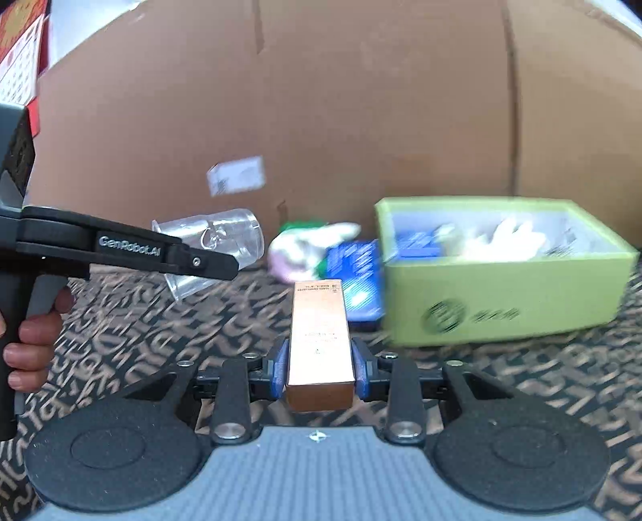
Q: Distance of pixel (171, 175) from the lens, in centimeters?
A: 41.9 centimeters or so.
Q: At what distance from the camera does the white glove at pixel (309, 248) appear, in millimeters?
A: Approximately 378 millimeters.
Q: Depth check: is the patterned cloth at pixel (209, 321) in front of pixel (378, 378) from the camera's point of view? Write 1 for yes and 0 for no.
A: 0
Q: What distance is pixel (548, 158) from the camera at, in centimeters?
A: It's 33.8 centimeters away.
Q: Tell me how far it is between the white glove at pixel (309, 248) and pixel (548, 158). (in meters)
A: It comes to 0.397 meters.
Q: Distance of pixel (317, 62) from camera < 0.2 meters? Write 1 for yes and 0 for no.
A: 0
